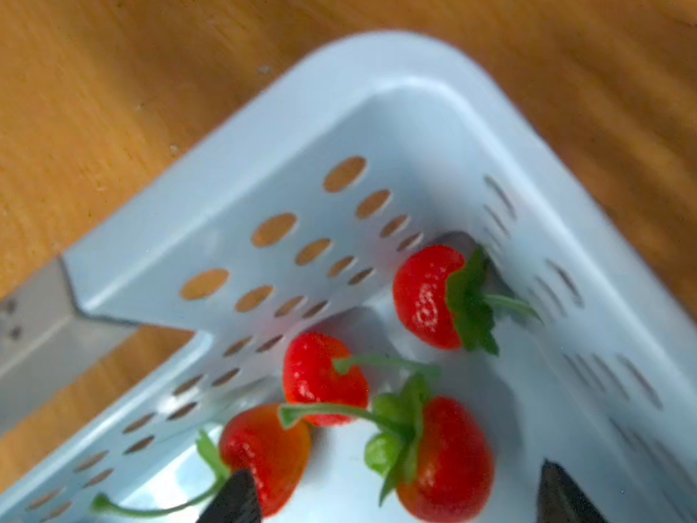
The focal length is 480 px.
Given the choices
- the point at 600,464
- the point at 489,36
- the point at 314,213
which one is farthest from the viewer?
the point at 489,36

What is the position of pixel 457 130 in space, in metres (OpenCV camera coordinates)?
(0.016, -0.018, 0.069)

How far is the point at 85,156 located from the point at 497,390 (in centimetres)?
16.8

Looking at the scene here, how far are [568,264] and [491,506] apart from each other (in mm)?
85

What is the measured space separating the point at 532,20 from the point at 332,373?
0.115 metres

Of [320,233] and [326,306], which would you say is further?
[326,306]

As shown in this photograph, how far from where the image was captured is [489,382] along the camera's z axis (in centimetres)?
13.0

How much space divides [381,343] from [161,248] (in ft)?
0.270

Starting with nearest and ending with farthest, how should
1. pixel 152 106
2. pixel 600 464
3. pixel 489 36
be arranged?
pixel 600 464 < pixel 489 36 < pixel 152 106

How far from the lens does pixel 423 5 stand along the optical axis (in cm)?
15.3

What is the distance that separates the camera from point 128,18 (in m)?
0.192

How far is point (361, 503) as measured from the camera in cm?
13.6

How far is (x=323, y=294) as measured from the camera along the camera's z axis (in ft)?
0.388

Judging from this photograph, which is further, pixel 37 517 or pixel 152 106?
pixel 152 106

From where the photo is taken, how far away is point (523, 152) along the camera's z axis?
0.061 m

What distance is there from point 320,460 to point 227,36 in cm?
13.8

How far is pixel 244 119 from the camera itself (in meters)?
0.068

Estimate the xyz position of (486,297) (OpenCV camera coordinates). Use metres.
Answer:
(0.037, 0.009, 0.127)

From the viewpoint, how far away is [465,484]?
12.0 cm

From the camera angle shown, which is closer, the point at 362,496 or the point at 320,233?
the point at 320,233

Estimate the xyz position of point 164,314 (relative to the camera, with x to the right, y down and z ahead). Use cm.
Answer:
(-3.0, 0.8, 8.3)

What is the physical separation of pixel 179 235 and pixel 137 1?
0.548ft

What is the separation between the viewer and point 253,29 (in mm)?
171
